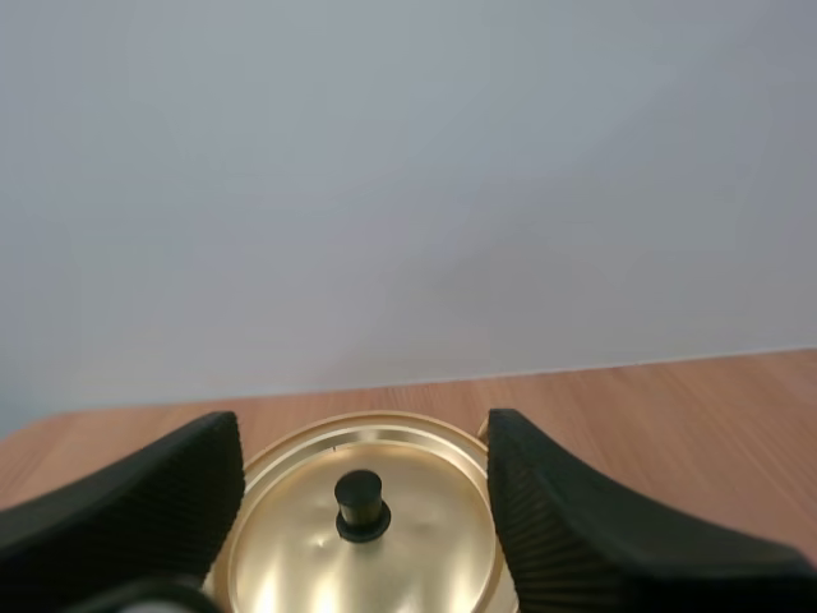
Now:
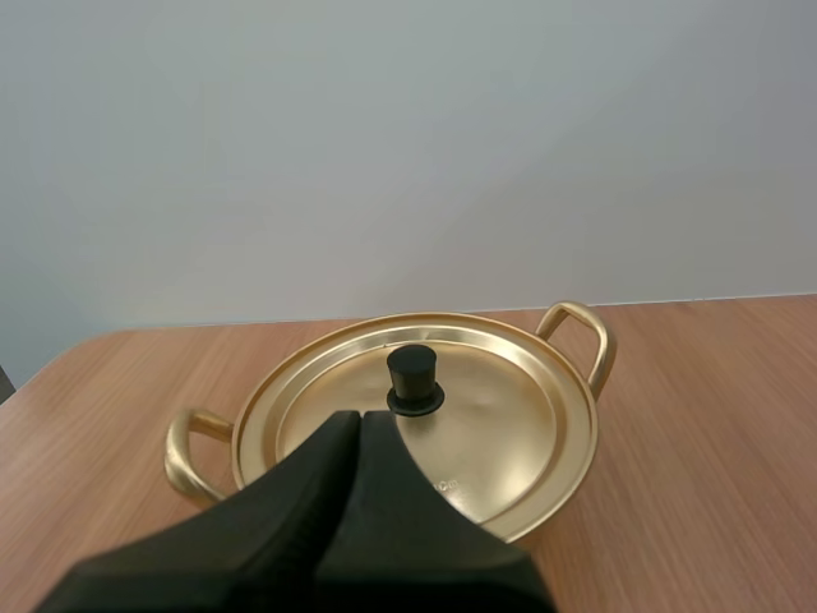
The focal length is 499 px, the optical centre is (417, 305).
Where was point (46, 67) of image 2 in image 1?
out of view
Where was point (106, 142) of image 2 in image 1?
[46, 235]
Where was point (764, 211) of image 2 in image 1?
[684, 287]
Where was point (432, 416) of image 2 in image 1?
[379, 541]
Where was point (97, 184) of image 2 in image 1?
[37, 274]
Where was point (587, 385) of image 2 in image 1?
hidden
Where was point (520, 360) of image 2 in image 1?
[463, 465]
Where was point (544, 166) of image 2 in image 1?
[484, 252]
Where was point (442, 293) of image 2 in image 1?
[392, 367]
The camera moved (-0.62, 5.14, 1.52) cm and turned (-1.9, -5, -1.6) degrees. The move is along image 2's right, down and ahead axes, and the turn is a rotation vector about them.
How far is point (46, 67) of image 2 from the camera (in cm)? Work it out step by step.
In image 1: out of view, so can't triangulate
Depth by eye ≈ 34.8 cm
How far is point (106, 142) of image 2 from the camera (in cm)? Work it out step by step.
In image 1: (46, 235)
Lens distortion: small
Corrected for the turn = (46, 235) rotated by (1.9, 5, 1.6) degrees = (110, 213)
Parallax in y = 213 - 142 = 71 px
Pixels from centre = 213 - 305 = -92 px
Depth = (focal length × move down - pixels from centre × move ahead) / parallax = (499 × 5.14 - (-92) × 1.52) / 71 = (2564.86 - (-139.84)) / 71 = 2704.7 / 71 = 38.1 cm
